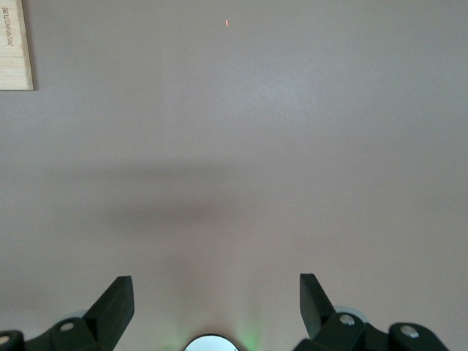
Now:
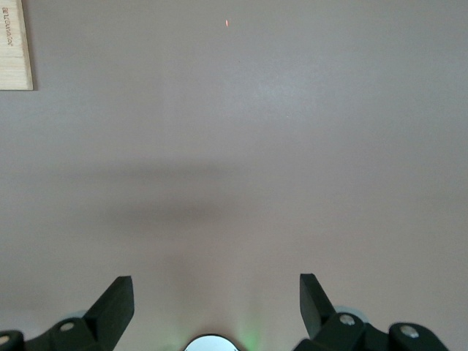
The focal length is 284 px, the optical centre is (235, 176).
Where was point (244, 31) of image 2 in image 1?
[244, 31]
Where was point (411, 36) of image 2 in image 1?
[411, 37]
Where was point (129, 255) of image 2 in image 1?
[129, 255]
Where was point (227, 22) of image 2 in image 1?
[227, 22]
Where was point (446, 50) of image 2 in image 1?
[446, 50]
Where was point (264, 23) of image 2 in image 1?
[264, 23]
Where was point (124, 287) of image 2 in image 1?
on the gripper
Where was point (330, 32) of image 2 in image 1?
[330, 32]
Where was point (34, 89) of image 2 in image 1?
[34, 89]
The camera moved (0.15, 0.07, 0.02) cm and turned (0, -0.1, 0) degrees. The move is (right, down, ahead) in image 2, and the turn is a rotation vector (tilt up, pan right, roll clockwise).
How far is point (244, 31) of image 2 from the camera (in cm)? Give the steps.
Same point in image 1: (244, 31)
Lens distortion: small
Without the rotation = (244, 31) rotated by (0, 0.1, 0) degrees = (244, 31)
Disparity in x = 244 - 244 = 0 px, too small to triangulate
Depth by eye: about 57.8 cm
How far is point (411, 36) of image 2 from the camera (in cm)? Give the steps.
Same point in image 1: (411, 37)
Lens distortion: small
Without the rotation = (411, 37) rotated by (0, 0.1, 0) degrees = (412, 37)
Disparity in x = 412 - 411 = 1 px, too small to triangulate
Depth by eye: about 58.1 cm
